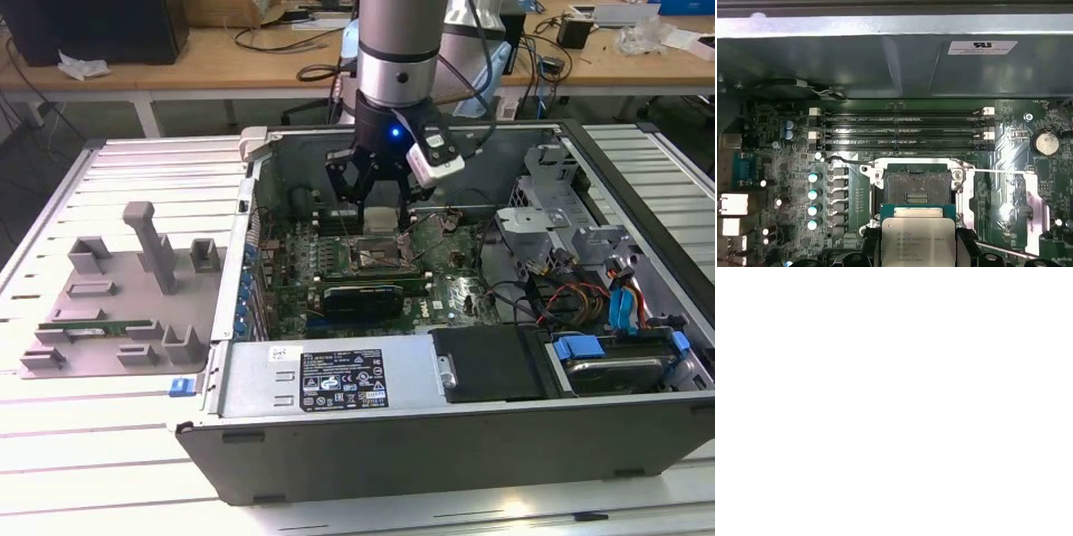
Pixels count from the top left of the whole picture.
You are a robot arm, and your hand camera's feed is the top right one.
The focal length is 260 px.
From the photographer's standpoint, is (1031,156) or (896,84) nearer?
(896,84)

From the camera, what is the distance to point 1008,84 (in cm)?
18.8

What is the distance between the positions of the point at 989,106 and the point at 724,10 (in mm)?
200

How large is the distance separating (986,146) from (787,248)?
198 mm

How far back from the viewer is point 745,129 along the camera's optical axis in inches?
9.39

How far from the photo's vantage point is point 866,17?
0.284 feet

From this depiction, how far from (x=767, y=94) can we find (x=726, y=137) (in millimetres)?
49

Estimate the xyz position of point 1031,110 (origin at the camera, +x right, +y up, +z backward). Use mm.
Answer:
(122, 21, -227)

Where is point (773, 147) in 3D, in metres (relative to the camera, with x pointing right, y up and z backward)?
(-0.112, -0.013, -0.240)

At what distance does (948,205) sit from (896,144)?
0.089 m

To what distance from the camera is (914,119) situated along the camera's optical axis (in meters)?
0.231

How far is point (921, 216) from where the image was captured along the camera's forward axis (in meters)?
0.150

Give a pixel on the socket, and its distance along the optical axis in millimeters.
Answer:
[914,185], 226 millimeters

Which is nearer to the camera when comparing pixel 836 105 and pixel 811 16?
pixel 811 16

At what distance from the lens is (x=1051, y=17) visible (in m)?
0.083

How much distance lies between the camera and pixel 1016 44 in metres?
0.112

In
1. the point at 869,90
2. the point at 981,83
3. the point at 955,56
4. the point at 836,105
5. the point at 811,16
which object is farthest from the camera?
the point at 836,105

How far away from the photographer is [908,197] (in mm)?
226
